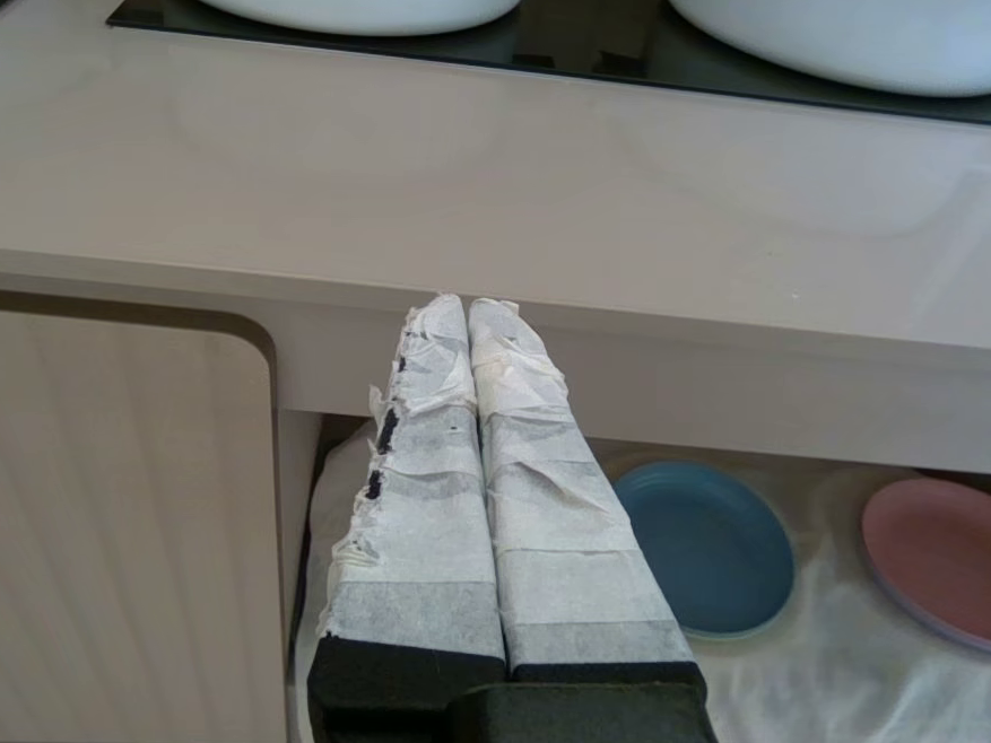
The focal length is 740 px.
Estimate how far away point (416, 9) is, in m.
0.534
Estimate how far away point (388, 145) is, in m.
0.444
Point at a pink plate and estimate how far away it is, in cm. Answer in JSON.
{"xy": [974, 564], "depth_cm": 76.8}
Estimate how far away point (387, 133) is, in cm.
45.3
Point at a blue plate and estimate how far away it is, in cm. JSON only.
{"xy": [703, 545], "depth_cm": 77.2}
